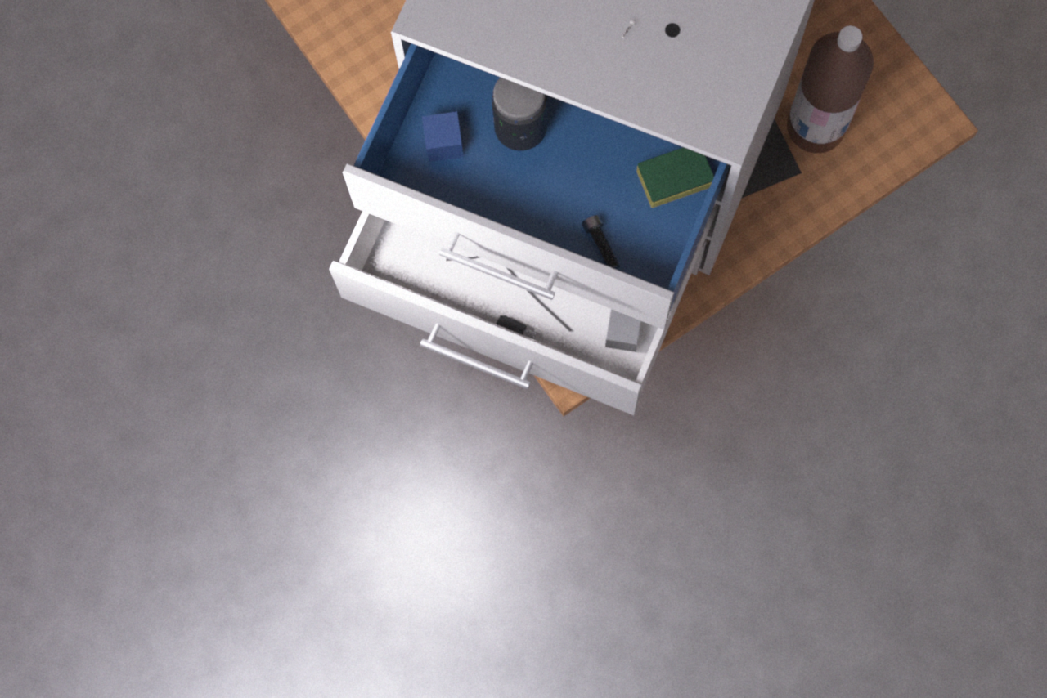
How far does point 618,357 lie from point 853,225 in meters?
1.116

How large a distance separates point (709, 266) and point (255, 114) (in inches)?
48.71

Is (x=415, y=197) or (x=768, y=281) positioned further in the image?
(x=768, y=281)

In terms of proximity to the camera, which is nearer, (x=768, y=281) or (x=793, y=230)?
(x=793, y=230)

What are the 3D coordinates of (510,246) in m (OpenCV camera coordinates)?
(-0.017, -0.126, 2.114)

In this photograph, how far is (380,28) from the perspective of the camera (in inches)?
103.42

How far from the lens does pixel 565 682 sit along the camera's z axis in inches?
121.36

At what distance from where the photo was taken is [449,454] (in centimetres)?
319.1

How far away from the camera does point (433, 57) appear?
2282 millimetres

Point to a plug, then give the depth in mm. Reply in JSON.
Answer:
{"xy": [515, 326], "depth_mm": 2325}

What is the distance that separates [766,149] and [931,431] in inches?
33.89

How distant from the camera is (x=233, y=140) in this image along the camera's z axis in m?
3.357

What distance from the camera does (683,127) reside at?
6.882ft

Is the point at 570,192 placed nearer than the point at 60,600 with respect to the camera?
Yes

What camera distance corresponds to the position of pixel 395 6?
2.636m

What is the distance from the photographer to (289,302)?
10.735 feet

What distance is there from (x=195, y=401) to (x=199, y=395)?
0.050 ft

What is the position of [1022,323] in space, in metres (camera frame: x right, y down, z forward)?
(0.935, -0.048, 3.235)

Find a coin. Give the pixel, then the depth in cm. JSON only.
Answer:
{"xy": [672, 29], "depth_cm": 212.9}
